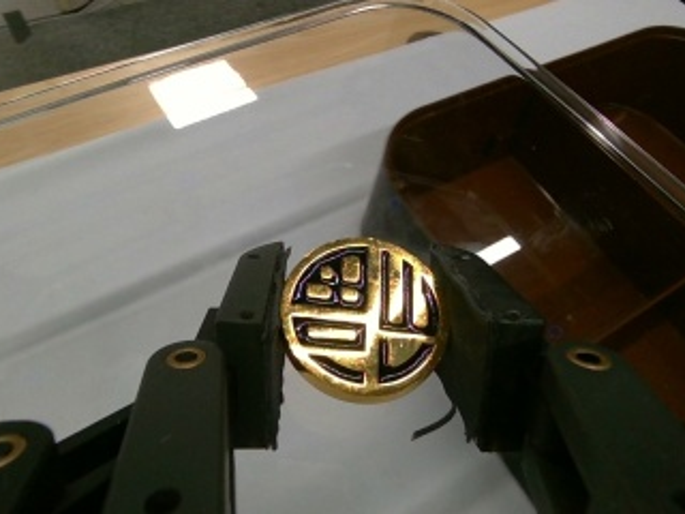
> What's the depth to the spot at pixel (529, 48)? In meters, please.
0.381 meters or so.
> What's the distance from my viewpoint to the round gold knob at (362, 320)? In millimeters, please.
Close to 89 millimeters.
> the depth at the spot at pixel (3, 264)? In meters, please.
0.229 meters from the camera.
